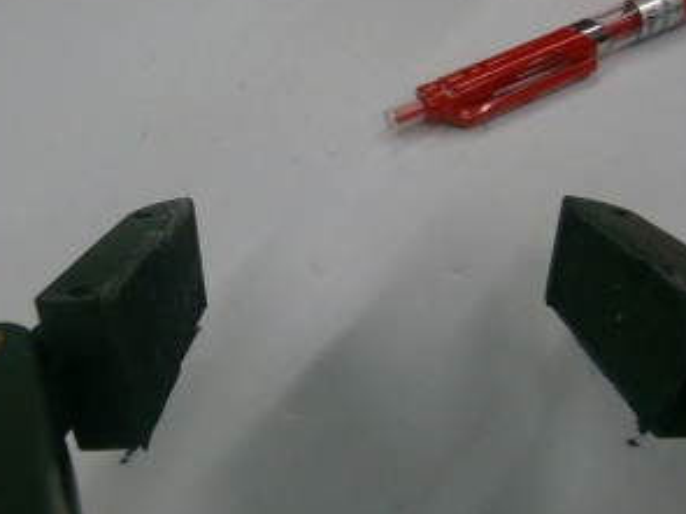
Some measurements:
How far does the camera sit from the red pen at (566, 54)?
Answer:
13.9 cm
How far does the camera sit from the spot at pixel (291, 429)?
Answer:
11.2 cm
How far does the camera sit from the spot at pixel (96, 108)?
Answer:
19.2 cm
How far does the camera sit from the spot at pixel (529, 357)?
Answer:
10.8 cm
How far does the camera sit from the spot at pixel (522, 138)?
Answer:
13.8 cm
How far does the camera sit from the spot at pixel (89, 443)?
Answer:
7.8 cm
